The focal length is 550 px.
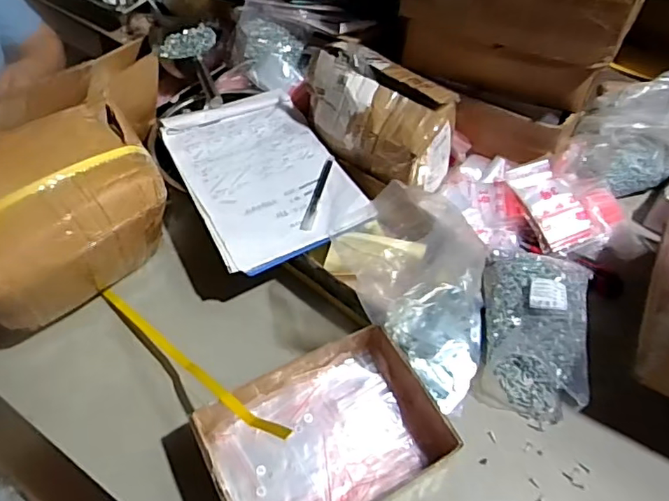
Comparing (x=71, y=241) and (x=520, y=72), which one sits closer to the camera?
(x=71, y=241)

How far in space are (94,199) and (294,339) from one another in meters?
0.301

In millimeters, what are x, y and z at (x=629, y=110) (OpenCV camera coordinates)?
(486, -231, 902)

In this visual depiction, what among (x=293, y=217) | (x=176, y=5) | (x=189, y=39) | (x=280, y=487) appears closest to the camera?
(x=280, y=487)

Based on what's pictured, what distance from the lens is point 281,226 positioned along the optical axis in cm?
73.9

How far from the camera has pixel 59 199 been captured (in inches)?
23.77

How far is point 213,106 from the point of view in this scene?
0.869 metres

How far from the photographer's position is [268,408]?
651 mm

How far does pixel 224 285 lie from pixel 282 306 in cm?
9.0

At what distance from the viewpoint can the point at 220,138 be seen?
82.8 centimetres

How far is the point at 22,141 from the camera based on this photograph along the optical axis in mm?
637

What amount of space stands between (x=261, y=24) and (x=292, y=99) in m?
0.148

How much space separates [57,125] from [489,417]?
63.3cm

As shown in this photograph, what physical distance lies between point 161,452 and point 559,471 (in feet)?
1.520

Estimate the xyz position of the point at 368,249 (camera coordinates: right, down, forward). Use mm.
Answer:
(43, -1, 696)

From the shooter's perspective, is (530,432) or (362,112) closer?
(530,432)

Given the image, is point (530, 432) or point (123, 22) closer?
point (530, 432)

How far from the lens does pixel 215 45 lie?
3.120 ft

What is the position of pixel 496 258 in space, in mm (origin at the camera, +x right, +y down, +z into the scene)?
(229, 11, 776)

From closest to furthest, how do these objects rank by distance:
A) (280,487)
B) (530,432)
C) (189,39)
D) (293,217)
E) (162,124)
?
1. (280,487)
2. (530,432)
3. (293,217)
4. (162,124)
5. (189,39)

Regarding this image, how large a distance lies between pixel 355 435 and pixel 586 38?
58.2 cm

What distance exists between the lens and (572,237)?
81.7cm

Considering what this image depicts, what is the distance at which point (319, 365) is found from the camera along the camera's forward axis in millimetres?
663
